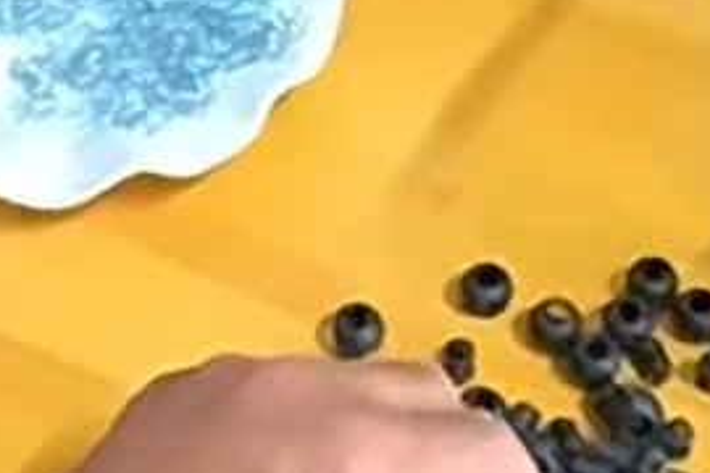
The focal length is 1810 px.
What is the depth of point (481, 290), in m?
0.53
